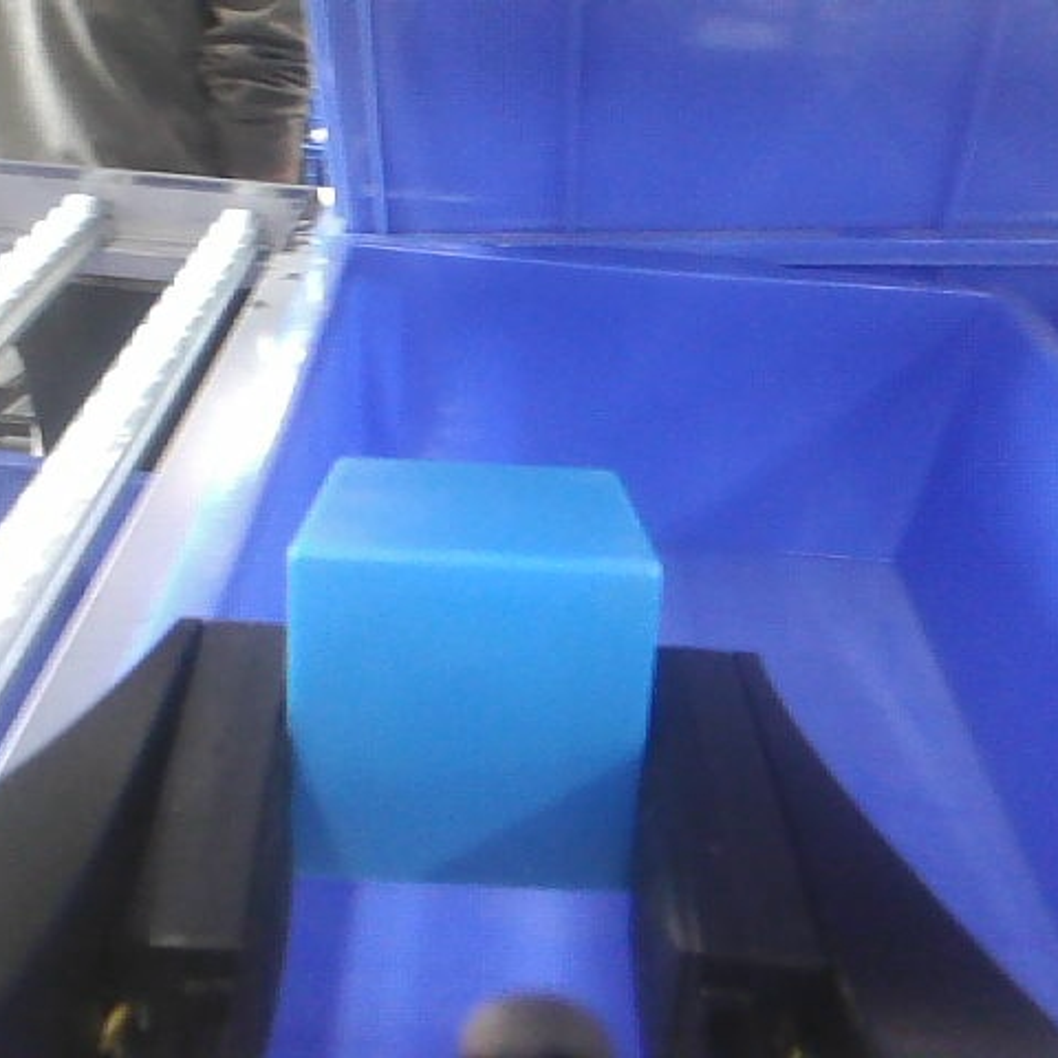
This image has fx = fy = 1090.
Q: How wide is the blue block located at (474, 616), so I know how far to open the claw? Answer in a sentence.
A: A gripper closing on the blue block located at (474, 616) needs an opening of about 3.3 cm.
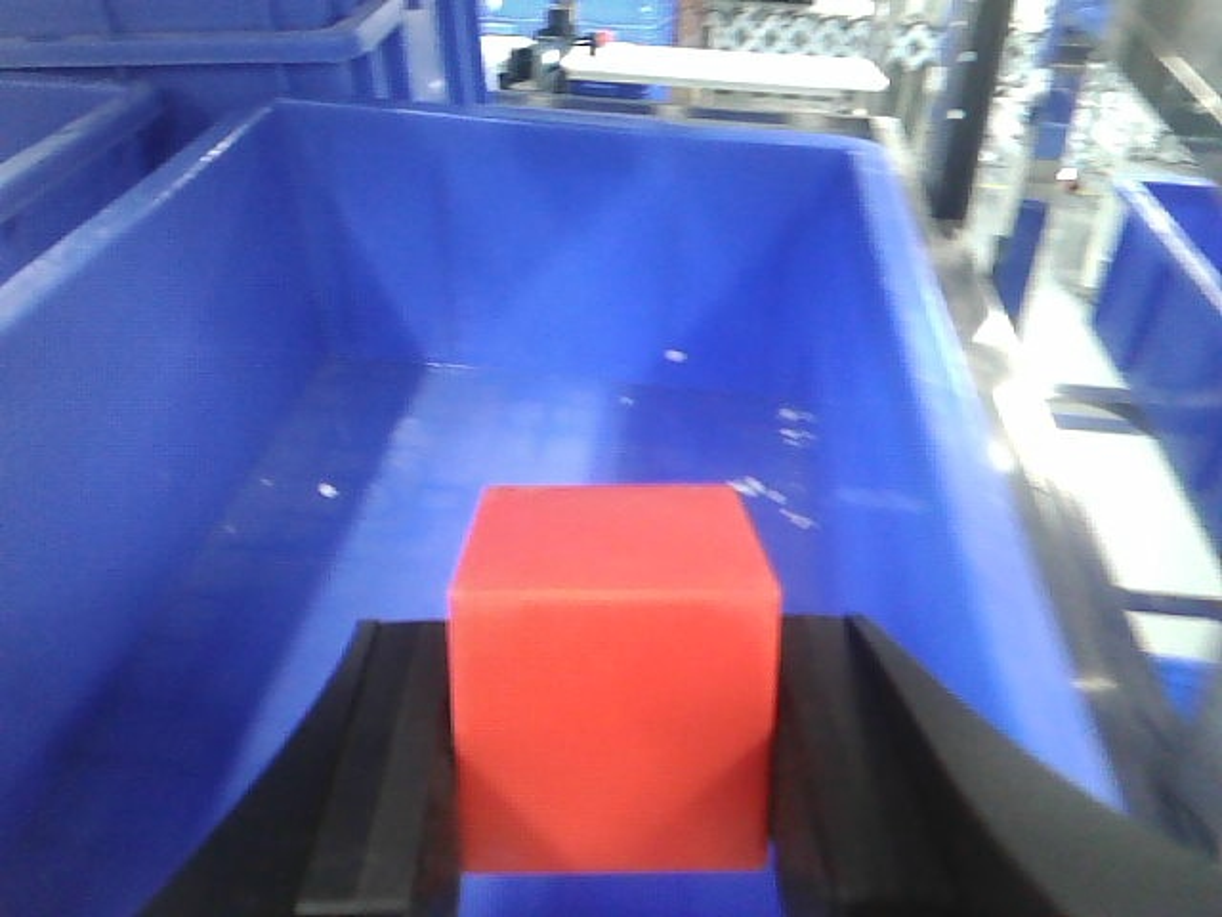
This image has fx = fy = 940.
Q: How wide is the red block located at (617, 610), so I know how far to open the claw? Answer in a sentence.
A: A gripper closing on the red block located at (617, 610) needs an opening of about 3.4 cm.
